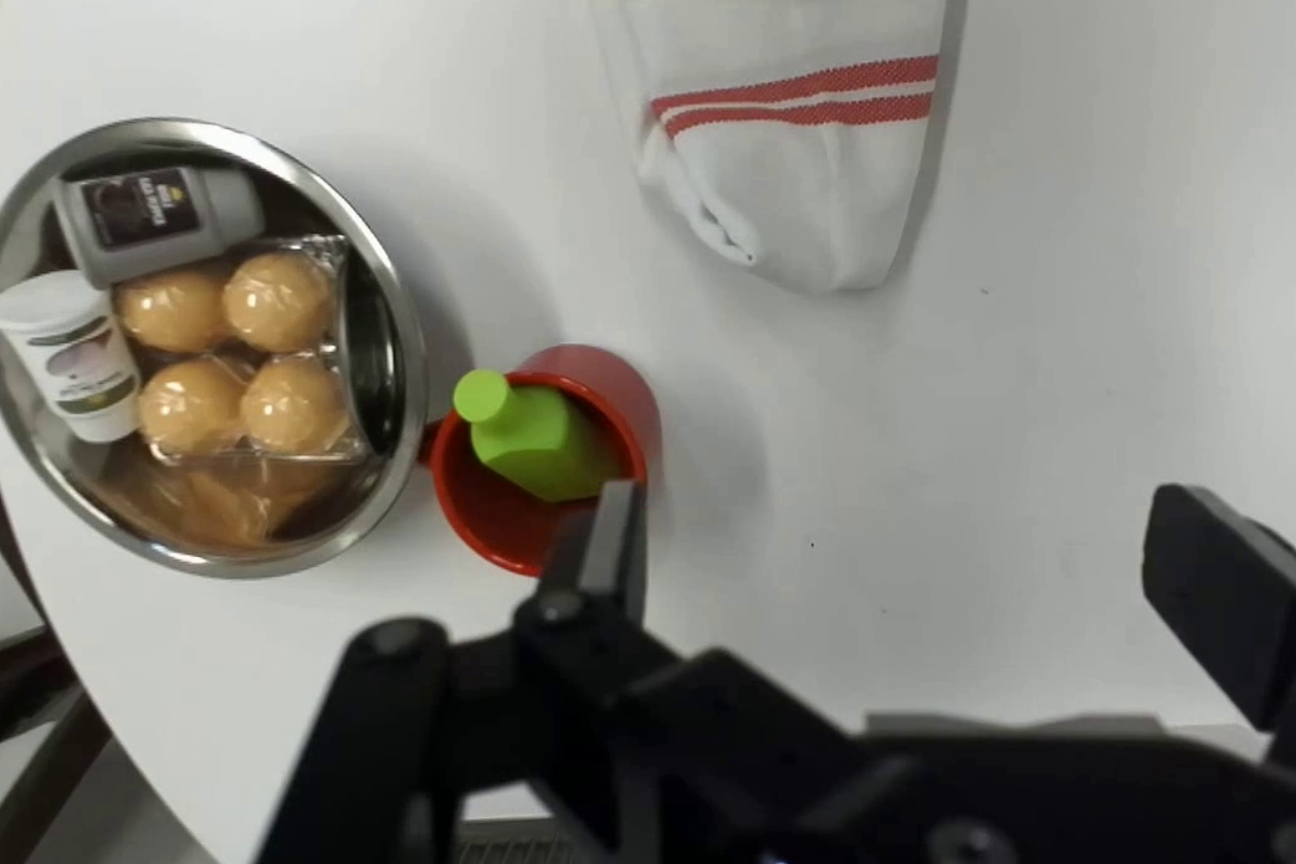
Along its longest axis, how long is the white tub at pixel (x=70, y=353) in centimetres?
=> 7.8
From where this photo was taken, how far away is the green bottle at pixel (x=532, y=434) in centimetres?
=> 36.9
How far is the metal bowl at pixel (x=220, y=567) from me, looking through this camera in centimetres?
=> 40.8
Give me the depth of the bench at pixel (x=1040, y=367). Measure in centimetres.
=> 42.3
